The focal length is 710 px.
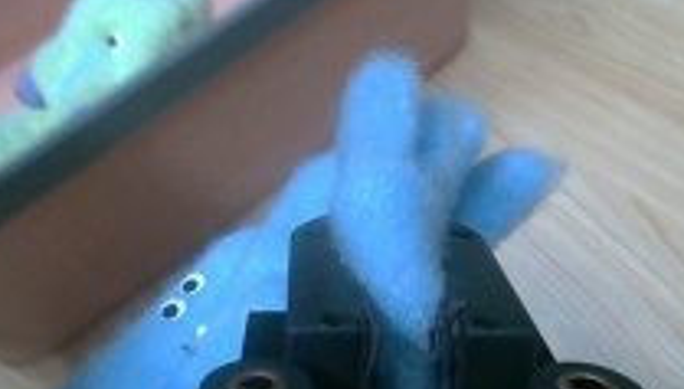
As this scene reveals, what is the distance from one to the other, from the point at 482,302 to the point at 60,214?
0.567ft

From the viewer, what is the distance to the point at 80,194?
0.220 metres

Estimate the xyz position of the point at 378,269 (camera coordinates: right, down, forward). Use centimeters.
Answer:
(0.4, 1.0, 9.0)

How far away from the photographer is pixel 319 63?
0.258 meters

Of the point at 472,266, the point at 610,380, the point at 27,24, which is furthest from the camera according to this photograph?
the point at 27,24

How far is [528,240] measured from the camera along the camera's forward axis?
0.253 meters

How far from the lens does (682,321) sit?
0.739ft

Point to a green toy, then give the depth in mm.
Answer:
(83, 57), 291 mm

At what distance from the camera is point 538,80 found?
0.298 metres

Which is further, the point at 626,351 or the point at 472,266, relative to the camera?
the point at 626,351

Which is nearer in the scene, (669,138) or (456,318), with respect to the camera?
(456,318)

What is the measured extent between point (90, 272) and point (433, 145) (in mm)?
172

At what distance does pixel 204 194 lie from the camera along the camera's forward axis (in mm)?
260

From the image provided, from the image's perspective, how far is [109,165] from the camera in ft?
0.727

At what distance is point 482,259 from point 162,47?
0.740ft

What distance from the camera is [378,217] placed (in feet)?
0.309

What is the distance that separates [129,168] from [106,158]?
1.0 cm

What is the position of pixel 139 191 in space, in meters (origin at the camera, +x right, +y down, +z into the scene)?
(-0.068, -0.001, 0.237)
